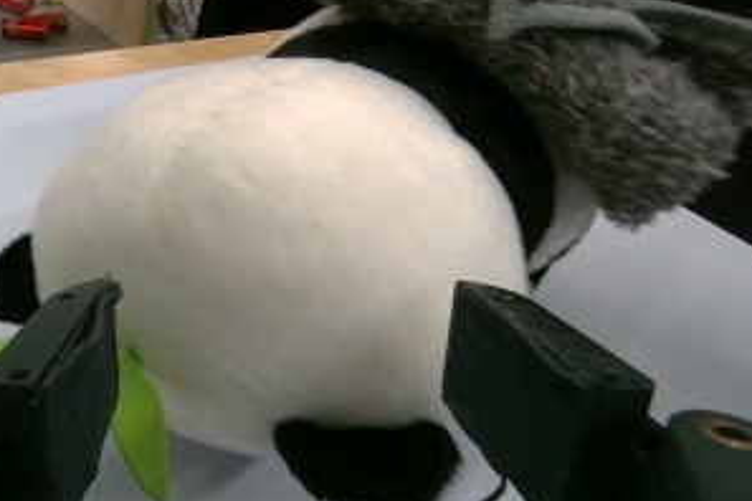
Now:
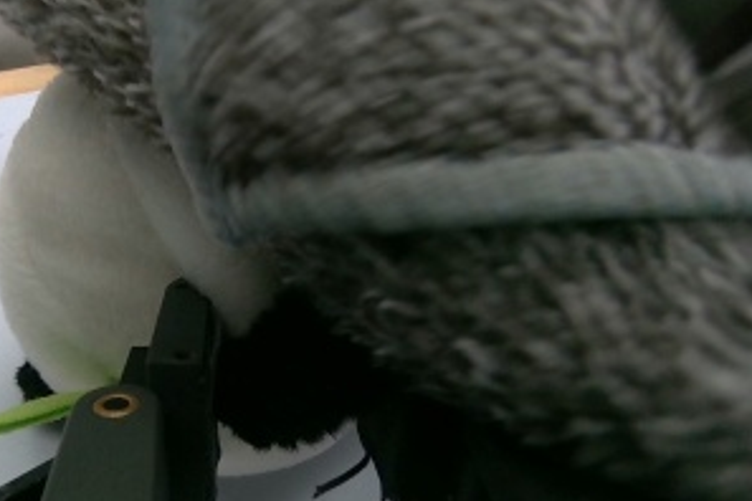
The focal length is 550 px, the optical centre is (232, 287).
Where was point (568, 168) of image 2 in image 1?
moved
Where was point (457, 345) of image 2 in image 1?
moved
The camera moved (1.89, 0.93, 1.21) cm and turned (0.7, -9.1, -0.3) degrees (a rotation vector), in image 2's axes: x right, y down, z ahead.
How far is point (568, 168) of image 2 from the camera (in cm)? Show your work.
In image 1: it moved, so can't triangulate
Depth by eye ≈ 6.8 cm
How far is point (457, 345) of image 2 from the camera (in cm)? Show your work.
In image 1: it moved, so can't triangulate
Depth by eye ≈ 7.6 cm
